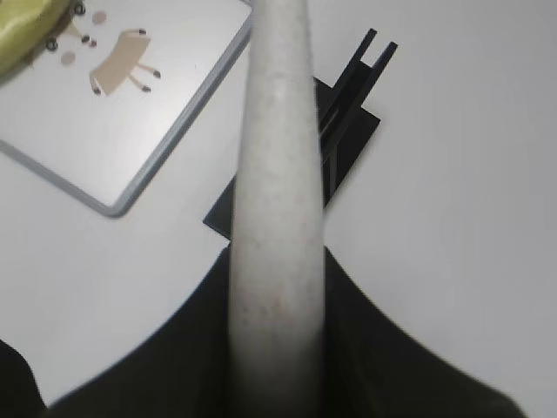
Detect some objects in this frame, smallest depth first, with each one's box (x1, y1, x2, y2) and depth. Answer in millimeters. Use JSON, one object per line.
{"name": "black rectangular holder", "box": [204, 30, 397, 239], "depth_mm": 245}
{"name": "yellow banana", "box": [0, 0, 72, 77], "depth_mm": 327}
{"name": "white tray", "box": [0, 0, 251, 217], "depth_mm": 350}

